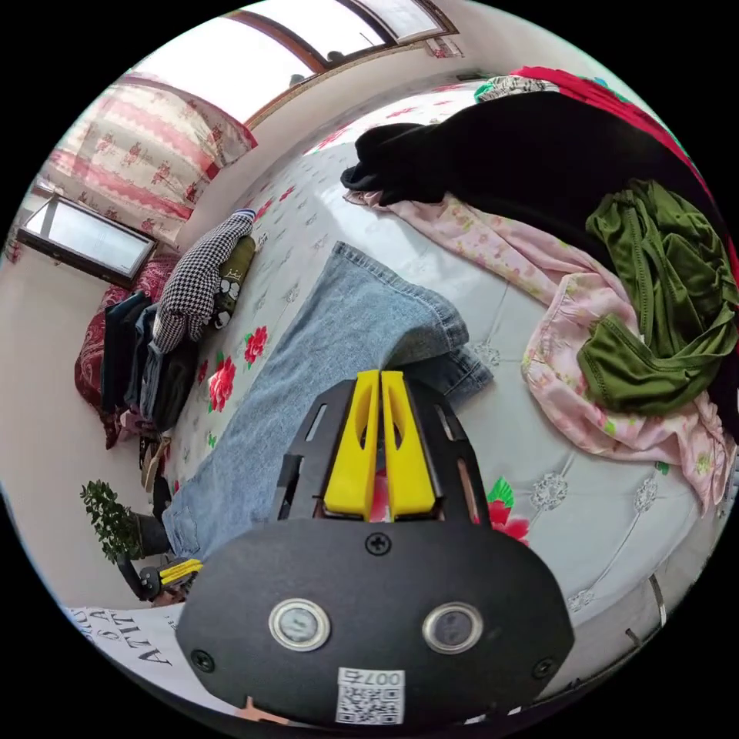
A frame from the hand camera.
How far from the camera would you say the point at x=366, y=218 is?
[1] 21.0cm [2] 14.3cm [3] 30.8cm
[3] 30.8cm
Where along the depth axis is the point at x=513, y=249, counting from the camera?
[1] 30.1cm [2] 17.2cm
[2] 17.2cm
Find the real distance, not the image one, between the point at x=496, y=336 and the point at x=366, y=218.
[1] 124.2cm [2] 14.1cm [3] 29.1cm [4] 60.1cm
[3] 29.1cm
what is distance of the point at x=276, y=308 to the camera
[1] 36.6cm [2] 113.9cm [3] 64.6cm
[1] 36.6cm
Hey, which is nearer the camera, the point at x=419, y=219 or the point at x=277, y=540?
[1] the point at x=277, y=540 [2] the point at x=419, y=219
[1] the point at x=277, y=540
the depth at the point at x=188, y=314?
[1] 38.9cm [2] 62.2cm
[1] 38.9cm
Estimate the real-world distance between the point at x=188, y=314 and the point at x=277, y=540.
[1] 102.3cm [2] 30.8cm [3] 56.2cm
[3] 56.2cm
